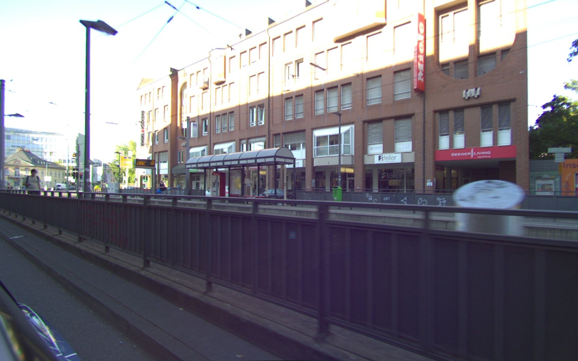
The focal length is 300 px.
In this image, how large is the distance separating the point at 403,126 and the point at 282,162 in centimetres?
1122

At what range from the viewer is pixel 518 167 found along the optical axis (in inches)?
674

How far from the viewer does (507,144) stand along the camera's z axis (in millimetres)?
17680

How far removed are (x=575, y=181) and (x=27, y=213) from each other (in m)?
26.8

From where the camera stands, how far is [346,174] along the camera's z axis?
104 ft

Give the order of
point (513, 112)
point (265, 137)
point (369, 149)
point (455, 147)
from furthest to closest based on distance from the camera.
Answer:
point (265, 137) > point (369, 149) > point (455, 147) > point (513, 112)

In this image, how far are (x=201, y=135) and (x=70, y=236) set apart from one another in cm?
3232

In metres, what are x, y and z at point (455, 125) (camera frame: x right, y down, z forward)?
(11.21, -3.46, 19.74)

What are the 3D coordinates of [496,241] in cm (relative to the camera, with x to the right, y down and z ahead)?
(525, 150, 744)

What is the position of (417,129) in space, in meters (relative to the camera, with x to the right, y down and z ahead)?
(9.22, -3.37, 20.74)

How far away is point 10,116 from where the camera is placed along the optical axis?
15175mm

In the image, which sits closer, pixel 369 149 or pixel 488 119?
pixel 488 119

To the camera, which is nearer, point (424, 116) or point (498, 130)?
point (498, 130)

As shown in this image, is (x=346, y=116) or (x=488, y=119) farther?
(x=346, y=116)

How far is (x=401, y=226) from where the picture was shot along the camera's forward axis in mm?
10202

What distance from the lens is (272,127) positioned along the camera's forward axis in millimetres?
29718

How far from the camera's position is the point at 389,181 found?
28569mm

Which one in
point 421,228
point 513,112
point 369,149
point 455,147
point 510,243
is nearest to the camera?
point 510,243

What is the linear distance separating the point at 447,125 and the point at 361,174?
22.0ft

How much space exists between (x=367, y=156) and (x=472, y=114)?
7301 mm

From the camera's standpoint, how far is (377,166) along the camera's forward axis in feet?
84.6

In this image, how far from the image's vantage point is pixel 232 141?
112 ft

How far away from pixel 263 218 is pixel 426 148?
1341 cm
